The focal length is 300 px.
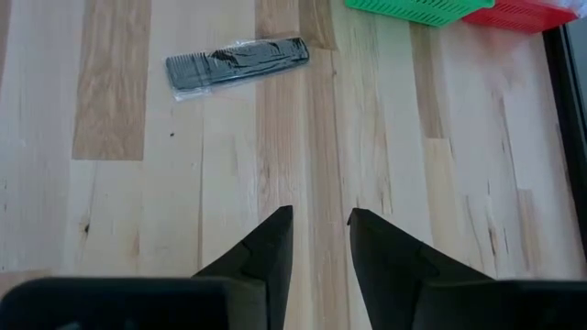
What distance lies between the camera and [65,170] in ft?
0.679

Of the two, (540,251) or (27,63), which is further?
(540,251)

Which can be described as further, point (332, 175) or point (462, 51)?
point (462, 51)

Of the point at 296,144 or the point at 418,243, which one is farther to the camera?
the point at 296,144

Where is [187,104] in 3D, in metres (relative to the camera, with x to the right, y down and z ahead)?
(-0.087, -0.050, 0.241)

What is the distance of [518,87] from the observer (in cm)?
37.5

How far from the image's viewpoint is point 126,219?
0.701ft

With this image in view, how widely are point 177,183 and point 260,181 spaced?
2.58 inches

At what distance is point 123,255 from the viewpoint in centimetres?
20.9

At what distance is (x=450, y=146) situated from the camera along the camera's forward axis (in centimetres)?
32.4

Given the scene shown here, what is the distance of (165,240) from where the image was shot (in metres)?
0.220

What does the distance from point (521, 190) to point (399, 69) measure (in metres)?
0.206

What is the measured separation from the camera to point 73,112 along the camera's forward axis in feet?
0.703

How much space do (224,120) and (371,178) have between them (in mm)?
146

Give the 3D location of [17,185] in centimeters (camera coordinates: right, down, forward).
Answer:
(-18.4, 1.3, 19.7)

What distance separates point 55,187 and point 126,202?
45 millimetres

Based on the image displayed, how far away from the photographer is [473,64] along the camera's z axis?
356 millimetres
